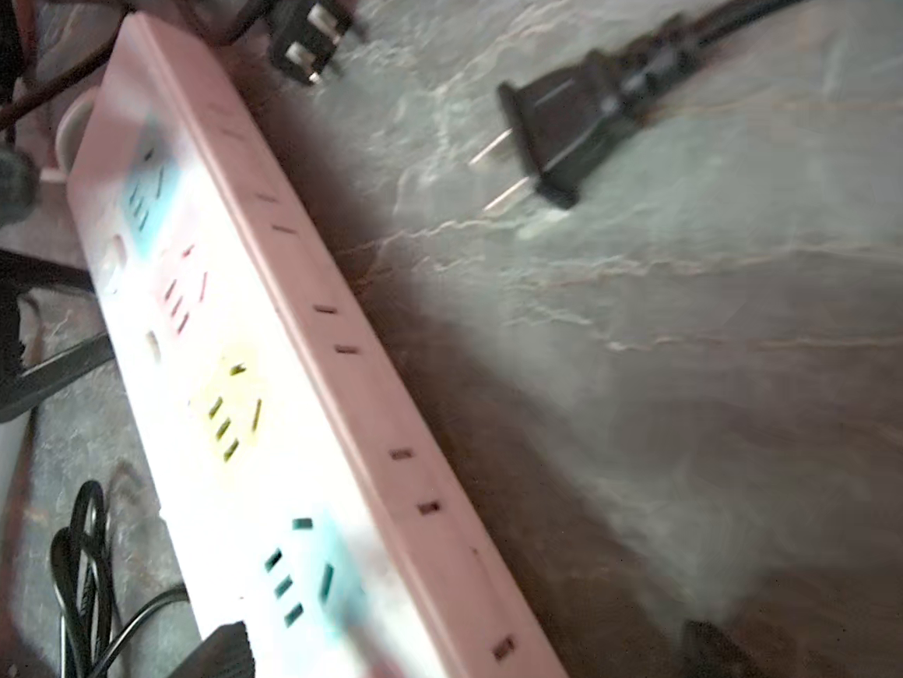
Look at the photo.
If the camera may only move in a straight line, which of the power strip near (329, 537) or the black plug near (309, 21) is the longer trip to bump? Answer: the black plug
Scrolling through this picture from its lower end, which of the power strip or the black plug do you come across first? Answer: the power strip
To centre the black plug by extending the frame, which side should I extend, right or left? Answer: left
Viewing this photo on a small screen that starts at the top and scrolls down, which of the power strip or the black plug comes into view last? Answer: the power strip
